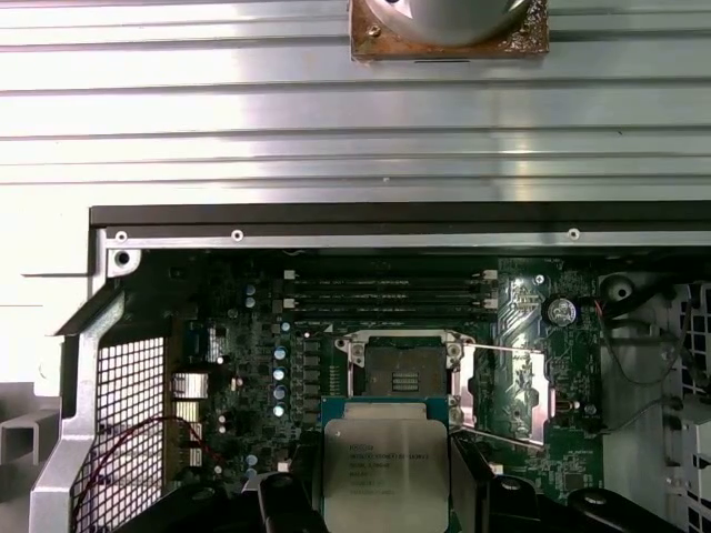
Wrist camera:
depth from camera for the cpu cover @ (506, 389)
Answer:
32.0 cm
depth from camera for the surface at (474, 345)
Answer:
31.7 cm
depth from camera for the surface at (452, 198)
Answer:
35.3 cm
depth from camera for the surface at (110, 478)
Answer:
23.2 cm
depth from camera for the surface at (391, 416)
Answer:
15.3 cm
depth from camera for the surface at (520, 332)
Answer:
32.2 cm
